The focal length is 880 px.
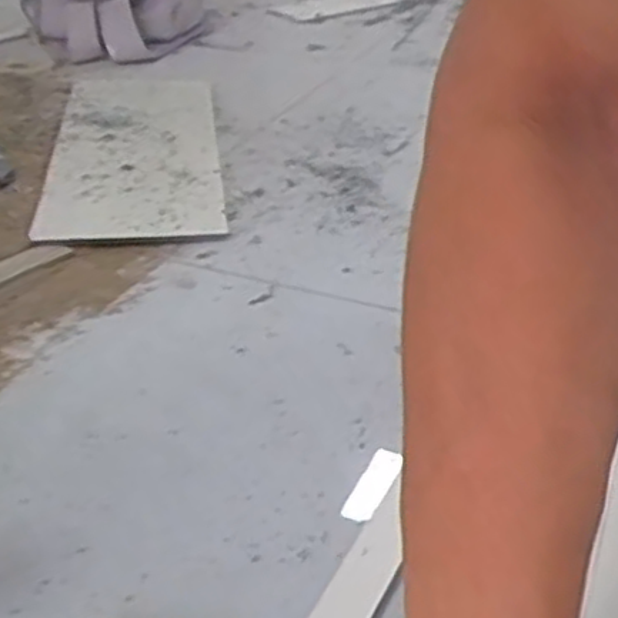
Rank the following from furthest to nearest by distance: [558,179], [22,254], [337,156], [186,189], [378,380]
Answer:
[337,156] → [186,189] → [22,254] → [378,380] → [558,179]

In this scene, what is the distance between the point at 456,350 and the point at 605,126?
7.9 cm

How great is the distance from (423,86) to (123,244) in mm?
704

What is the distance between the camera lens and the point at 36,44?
5.007 feet

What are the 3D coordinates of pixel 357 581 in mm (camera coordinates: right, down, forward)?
(35, 193, 630)

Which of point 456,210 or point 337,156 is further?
point 337,156

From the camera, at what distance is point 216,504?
0.704 meters

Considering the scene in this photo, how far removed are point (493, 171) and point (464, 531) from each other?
4.00 inches

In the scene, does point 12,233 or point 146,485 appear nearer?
point 146,485

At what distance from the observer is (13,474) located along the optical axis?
2.361 feet

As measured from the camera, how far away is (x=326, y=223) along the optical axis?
1.091 m

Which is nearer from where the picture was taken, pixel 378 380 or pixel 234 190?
pixel 378 380

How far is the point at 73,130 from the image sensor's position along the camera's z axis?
122.3 cm

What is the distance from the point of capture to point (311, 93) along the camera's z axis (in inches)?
56.65

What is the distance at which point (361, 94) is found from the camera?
4.756 ft

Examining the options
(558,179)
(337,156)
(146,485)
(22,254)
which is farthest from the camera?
(337,156)

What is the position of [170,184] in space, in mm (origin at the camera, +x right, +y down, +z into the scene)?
(-177, -159, 1131)

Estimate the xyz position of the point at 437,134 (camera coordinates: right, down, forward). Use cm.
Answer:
(3.9, -5.2, 26.2)

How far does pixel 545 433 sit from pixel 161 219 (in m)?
0.849

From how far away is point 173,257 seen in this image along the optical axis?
1.004 m

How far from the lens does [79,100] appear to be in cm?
130.8

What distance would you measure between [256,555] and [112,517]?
0.119 meters

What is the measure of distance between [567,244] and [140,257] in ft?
2.616
